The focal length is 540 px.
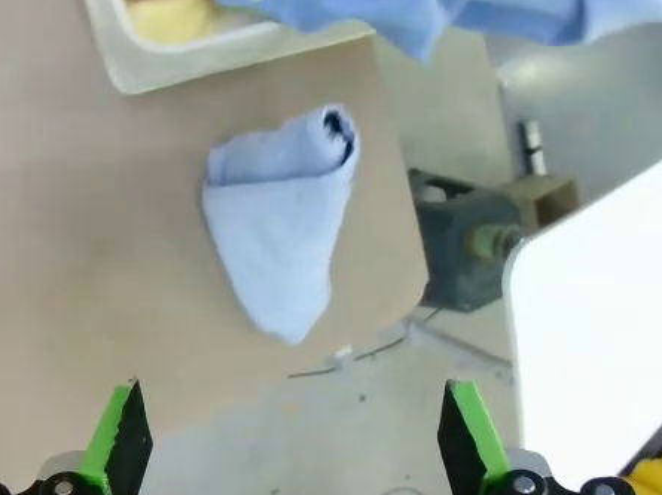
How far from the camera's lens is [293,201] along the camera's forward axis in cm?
36.0

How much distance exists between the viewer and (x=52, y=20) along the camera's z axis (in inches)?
15.26

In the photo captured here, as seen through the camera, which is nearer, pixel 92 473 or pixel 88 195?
pixel 92 473

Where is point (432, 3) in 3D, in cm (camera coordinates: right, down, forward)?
(6.2, -14.3, 29.5)

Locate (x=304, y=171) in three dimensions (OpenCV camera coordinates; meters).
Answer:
(-0.017, -0.048, 0.341)

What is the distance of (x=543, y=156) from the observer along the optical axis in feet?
6.68

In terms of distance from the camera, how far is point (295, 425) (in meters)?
1.65

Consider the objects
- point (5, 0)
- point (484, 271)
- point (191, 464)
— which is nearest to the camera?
point (5, 0)

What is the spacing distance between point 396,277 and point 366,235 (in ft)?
0.20

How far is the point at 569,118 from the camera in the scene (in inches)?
82.18

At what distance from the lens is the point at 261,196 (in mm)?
374

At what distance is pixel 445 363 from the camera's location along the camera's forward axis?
1927mm

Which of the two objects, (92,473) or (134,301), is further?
(134,301)

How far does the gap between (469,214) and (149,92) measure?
3.298 feet

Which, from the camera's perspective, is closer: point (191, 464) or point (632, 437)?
point (632, 437)

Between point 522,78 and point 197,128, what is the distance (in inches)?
69.95

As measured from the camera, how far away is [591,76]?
6.994ft

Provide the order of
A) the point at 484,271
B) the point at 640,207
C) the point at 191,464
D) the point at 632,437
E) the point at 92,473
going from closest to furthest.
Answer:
the point at 92,473, the point at 640,207, the point at 632,437, the point at 484,271, the point at 191,464

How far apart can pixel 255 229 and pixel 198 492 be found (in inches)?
54.80

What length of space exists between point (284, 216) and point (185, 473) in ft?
4.49

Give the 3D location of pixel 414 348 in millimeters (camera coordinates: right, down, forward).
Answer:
(291, 348, 1841)

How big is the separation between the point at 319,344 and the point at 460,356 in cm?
56.8

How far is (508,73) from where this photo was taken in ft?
6.17
